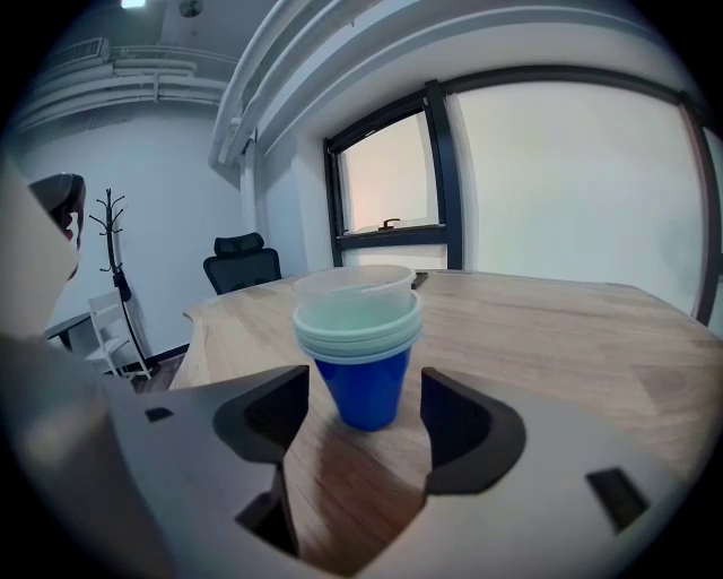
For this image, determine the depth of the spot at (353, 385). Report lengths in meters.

0.078

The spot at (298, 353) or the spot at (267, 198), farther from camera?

spot at (267, 198)

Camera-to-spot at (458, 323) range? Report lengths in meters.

0.216

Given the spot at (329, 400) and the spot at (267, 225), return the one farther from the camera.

spot at (267, 225)

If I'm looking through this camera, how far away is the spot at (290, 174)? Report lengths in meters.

1.125

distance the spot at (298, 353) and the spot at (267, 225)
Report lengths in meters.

1.803

